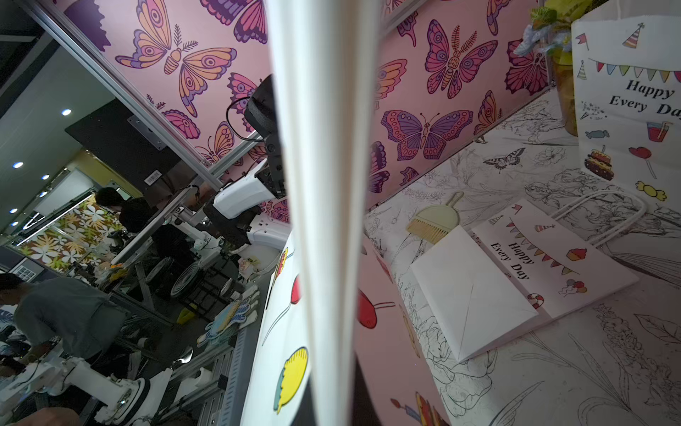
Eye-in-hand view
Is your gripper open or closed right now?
I can't tell, because something pale and very close to the camera is blocking the view of my gripper.

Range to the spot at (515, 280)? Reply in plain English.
That's 0.419 meters.

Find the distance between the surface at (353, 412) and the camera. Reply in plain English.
0.059 meters from the camera.

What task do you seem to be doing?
I seem to be handling white paper gift bags at a table, though the exact step isn't clear.

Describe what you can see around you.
A white surface with line drawings of plants holds paper bags printed with 'Happy Every Day' and a small dustpan and brush, with pink butterfly-patterned panels behind it. A blurry pale strip runs down the middle of the view, very close to the camera. On the left is a room with ceiling lights, people and other robotic equipment.

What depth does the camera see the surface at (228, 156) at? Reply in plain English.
I'd estimate 0.718 meters.

